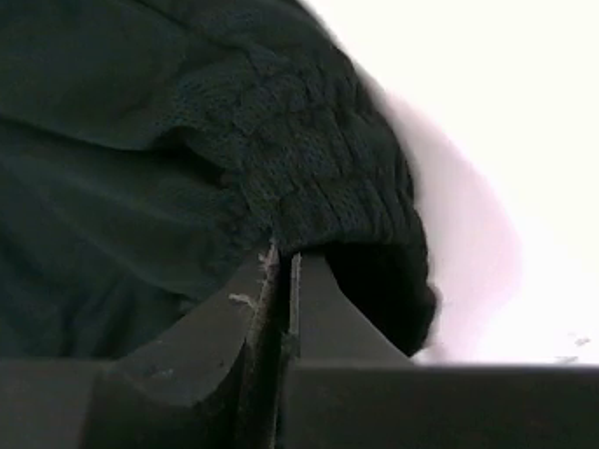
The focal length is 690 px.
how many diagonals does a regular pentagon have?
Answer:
Five diagonals
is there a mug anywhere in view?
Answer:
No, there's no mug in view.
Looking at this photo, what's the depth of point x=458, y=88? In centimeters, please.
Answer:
29.1 cm
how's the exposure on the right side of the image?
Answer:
It's overexposed, with much of the right side blown out to white.
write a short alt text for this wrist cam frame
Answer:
Close-up of dark gathered fabric at the tips of a gripper, with a bright white surface on the right.
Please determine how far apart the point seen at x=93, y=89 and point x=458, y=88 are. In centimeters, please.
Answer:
15.1 cm
